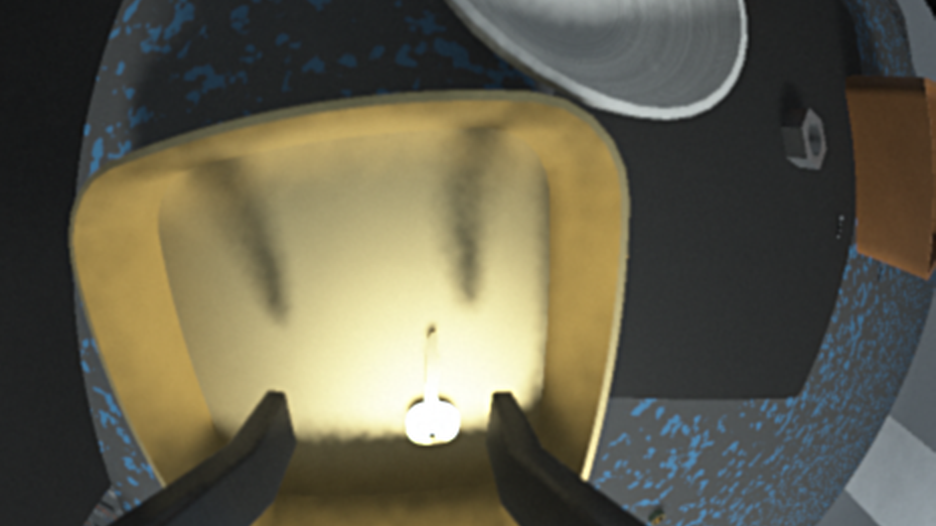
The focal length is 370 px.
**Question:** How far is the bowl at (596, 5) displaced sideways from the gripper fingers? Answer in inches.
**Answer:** 3.3 to the right

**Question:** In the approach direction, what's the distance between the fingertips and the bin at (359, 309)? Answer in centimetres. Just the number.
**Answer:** 3.5

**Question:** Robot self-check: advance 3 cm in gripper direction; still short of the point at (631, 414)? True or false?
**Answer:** true

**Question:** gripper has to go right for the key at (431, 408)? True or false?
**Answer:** true

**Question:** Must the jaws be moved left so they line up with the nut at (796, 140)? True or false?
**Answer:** false

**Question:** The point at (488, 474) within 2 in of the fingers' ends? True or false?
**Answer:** false

